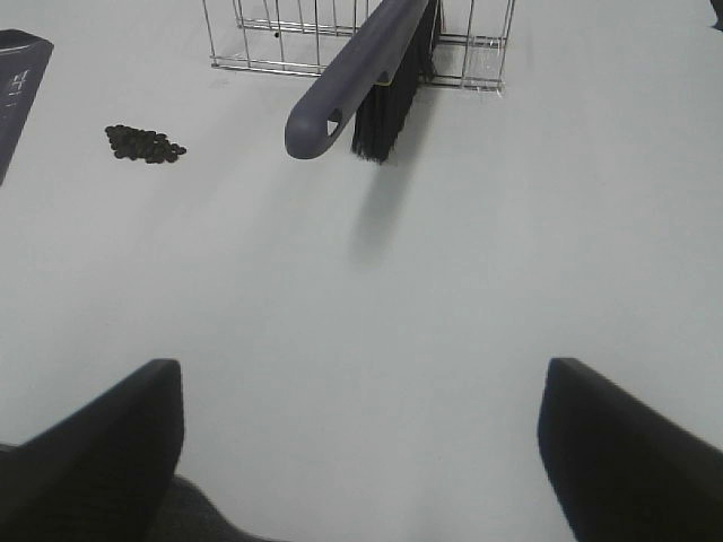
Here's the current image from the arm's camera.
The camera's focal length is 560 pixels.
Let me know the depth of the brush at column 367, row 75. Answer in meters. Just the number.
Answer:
0.398
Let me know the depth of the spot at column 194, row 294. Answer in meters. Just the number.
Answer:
0.421
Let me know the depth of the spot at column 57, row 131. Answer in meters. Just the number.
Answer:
0.534
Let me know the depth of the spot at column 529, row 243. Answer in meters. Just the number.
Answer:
0.456
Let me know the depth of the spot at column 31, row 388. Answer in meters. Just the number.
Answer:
0.373
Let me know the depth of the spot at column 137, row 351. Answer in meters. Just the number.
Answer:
0.391
